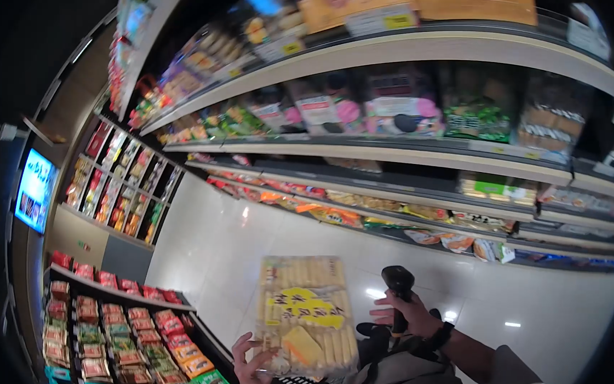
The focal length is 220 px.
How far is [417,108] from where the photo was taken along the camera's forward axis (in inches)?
13.97

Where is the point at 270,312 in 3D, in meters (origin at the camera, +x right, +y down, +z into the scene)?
(-0.075, 0.254, 0.410)

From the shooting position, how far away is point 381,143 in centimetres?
50.9

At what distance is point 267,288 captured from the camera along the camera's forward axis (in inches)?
17.61

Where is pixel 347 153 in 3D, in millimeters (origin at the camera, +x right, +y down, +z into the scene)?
(140, -132, 739)

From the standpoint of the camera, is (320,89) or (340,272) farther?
(340,272)

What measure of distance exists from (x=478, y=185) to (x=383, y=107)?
1.284 ft

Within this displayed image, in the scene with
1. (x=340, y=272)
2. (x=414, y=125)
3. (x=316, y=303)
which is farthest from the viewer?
(x=340, y=272)

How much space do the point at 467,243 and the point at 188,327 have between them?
2.493 m

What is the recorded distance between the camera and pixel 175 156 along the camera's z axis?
1.691 m

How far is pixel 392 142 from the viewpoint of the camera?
482 mm

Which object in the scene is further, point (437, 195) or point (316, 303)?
point (437, 195)

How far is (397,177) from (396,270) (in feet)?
1.236

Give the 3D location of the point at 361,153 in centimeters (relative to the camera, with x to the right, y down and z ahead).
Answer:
(17.7, -12.2, 69.5)

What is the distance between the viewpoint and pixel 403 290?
15.61 inches

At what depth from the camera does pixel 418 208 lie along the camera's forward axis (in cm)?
86.9

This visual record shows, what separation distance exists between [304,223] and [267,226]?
0.520 meters

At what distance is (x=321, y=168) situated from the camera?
91.4 centimetres

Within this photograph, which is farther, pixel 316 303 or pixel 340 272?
pixel 340 272

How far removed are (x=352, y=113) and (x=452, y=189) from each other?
41.4 cm

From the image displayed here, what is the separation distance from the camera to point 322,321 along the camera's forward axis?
15.69 inches

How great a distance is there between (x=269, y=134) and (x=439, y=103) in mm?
516

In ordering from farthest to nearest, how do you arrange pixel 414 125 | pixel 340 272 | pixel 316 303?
pixel 340 272
pixel 316 303
pixel 414 125
